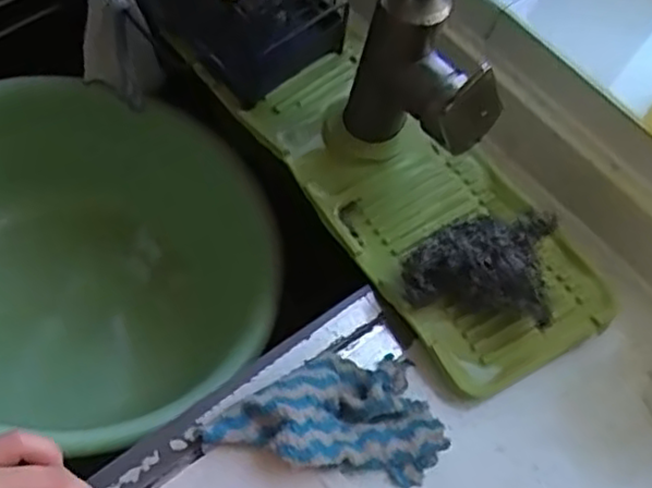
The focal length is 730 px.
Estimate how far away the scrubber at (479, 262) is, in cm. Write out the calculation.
Opposite edges: (399, 276), (543, 276)
Physical size ≈ 9.0 cm
Apparent size = 543 - 399 = 144 px
Distance = focal length · physical size / apparent size = 730 · 9.0 / 144 = 45.6 cm
